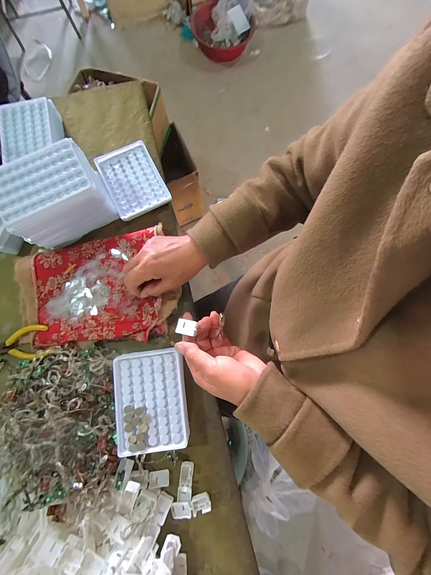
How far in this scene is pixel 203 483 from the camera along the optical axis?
32.3cm

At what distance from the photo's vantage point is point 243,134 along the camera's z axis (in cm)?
121.4

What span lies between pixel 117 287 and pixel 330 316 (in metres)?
0.308

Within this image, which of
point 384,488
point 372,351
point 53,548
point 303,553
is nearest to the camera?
point 372,351

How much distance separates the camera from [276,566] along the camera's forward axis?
0.851 metres

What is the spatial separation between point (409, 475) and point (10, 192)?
0.499 meters

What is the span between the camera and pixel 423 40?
0.473ft

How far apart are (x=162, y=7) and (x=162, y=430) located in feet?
6.994

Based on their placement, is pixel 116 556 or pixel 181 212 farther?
pixel 181 212

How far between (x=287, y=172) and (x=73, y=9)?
207.0 centimetres

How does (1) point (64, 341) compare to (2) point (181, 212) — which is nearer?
(1) point (64, 341)

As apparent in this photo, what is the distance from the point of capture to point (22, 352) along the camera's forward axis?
13.78 inches

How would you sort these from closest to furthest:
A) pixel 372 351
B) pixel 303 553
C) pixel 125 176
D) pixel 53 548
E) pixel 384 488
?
pixel 372 351 → pixel 384 488 → pixel 53 548 → pixel 125 176 → pixel 303 553

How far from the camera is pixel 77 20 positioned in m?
1.401

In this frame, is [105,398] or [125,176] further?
[125,176]

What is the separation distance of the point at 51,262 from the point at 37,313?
0.081 metres

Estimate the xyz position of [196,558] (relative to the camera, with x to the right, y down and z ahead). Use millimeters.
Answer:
(-26, 367, 306)

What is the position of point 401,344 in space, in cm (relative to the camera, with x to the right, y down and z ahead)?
(12.8, 3.9, 15.6)

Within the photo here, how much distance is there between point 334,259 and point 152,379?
0.279 meters

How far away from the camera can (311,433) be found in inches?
8.77

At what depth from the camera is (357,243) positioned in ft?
0.629

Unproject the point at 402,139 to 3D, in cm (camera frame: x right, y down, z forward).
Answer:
(13.1, -10.3, 15.7)

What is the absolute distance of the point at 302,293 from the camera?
0.230 metres
